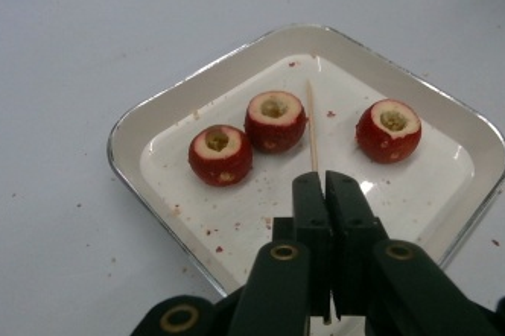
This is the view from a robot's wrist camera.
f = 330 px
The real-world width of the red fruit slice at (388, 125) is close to 3 cm.
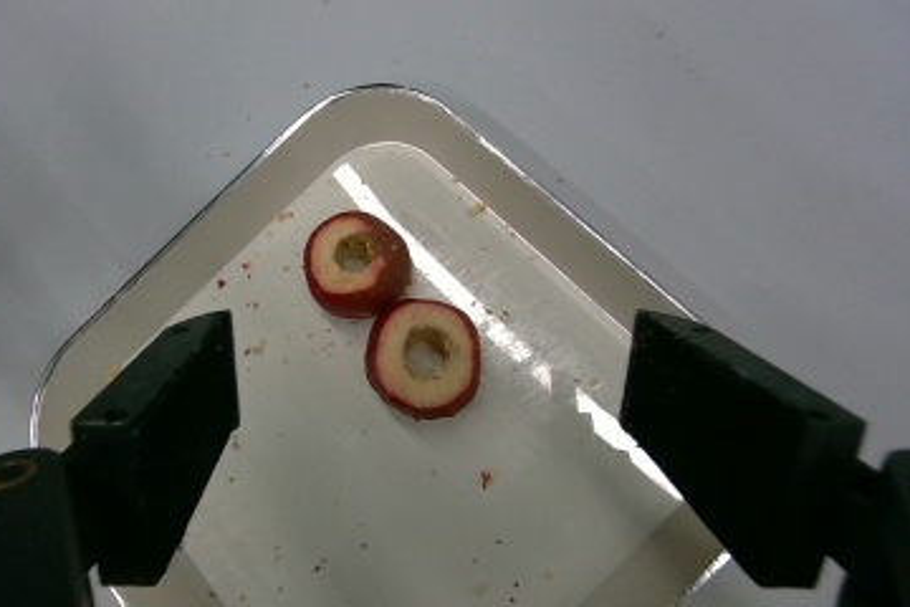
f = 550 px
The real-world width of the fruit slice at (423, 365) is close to 3 cm.
